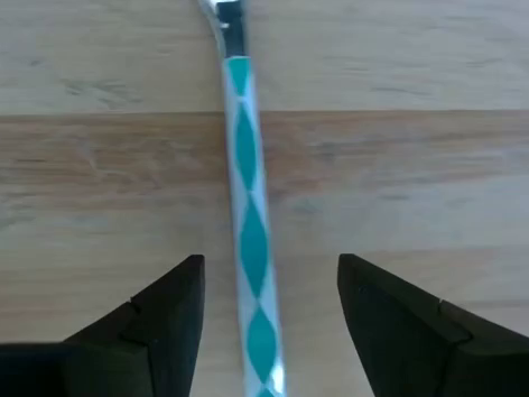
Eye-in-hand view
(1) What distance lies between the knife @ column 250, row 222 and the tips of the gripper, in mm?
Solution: 14 mm
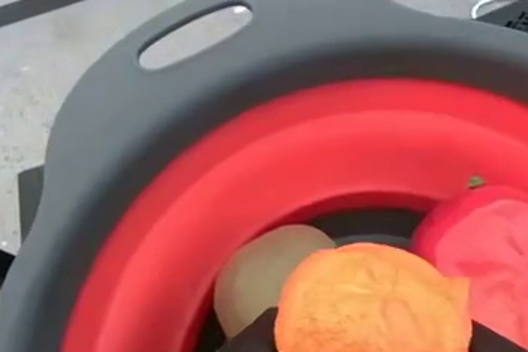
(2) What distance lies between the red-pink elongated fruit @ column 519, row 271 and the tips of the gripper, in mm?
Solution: 51 mm
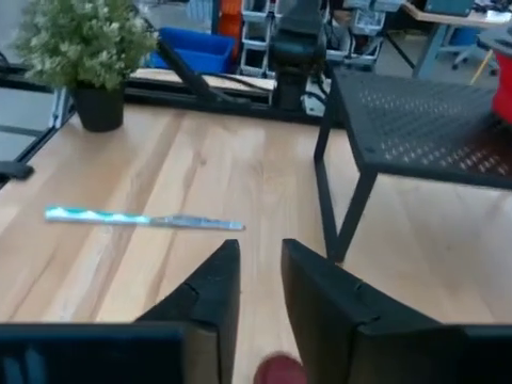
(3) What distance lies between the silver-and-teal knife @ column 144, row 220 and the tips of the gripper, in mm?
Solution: 312 mm
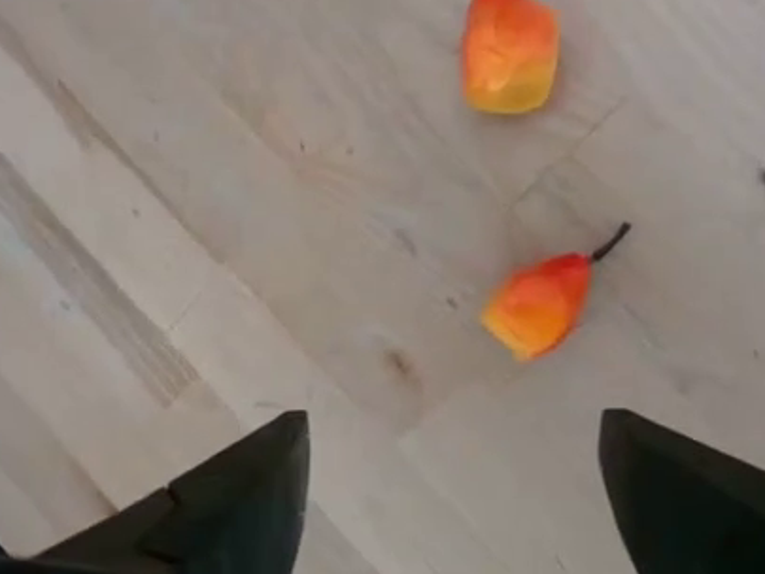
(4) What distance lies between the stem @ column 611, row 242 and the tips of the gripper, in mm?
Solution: 108 mm
